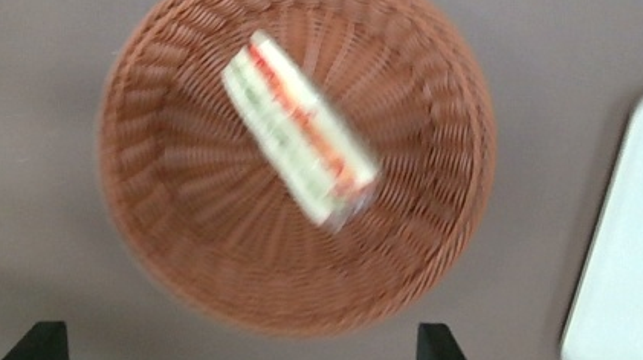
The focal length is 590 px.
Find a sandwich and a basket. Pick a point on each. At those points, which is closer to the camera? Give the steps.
Sandwich: at (300, 128), depth ~ 38.8 cm
Basket: at (156, 148), depth ~ 47.7 cm
Compare the depths: 38.8 < 47.7
Closer to the camera: sandwich
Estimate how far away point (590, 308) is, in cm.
51.7
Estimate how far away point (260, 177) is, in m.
0.48
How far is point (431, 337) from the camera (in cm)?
13.6
